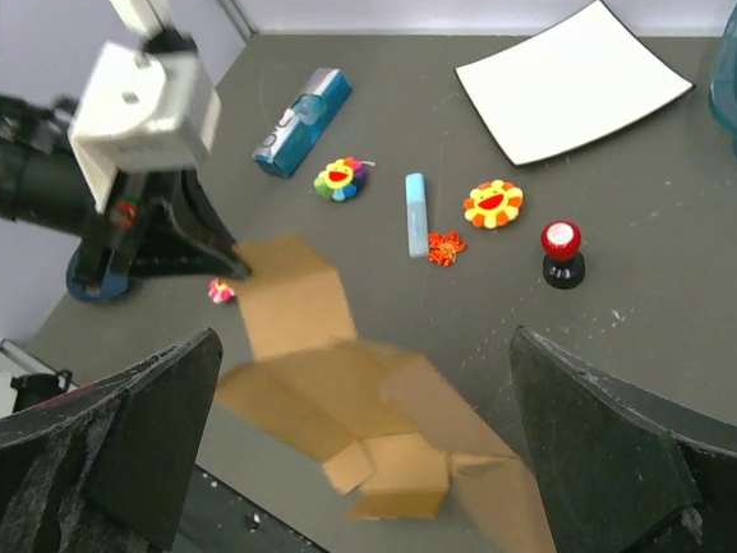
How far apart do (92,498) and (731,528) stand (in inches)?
3.65

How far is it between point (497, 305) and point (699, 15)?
0.45 m

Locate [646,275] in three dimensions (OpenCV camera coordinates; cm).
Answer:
(27.4, -0.1, 48.5)

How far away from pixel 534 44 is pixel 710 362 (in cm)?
46.4

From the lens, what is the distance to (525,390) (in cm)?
13.5

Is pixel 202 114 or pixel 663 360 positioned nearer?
pixel 202 114

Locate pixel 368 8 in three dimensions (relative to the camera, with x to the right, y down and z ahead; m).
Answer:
(0.000, -0.454, 0.837)

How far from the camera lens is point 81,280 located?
278 mm

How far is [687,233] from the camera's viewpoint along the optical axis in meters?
0.49

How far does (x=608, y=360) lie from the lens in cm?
46.1

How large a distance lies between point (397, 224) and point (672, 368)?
1.100 feet

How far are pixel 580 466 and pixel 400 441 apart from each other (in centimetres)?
39.8

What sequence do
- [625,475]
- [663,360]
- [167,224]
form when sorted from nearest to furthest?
[625,475], [167,224], [663,360]

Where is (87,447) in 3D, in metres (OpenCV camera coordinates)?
(-0.045, 0.028, 0.081)

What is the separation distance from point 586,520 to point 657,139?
22.47 inches

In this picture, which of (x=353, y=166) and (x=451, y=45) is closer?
(x=353, y=166)

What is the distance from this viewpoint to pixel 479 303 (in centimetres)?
53.7

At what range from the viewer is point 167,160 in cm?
20.9

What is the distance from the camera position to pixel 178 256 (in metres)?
0.31

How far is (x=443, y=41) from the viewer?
2.523ft

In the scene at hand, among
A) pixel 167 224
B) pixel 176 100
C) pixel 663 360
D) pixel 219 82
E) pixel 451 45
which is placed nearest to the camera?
pixel 176 100

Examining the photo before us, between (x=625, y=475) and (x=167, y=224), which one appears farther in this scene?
(x=167, y=224)

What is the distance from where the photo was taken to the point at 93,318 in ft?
2.47
